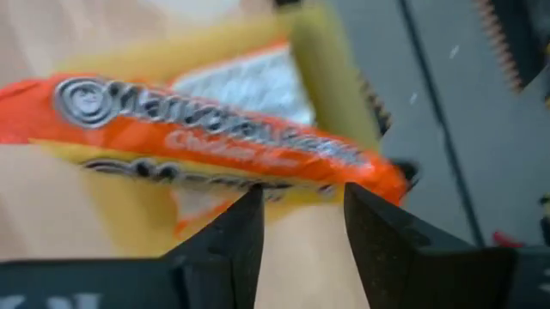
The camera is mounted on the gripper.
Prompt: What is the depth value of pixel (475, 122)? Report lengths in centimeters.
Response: 161.3 centimeters.

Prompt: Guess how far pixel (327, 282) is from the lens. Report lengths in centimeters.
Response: 26.6 centimeters.

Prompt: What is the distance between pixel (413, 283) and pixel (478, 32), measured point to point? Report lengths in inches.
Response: 82.7 inches.

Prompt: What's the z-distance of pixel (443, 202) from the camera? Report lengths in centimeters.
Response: 151.4 centimeters.

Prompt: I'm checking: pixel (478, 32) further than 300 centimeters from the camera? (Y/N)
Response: N.

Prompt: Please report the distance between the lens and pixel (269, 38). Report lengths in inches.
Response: 7.7 inches.

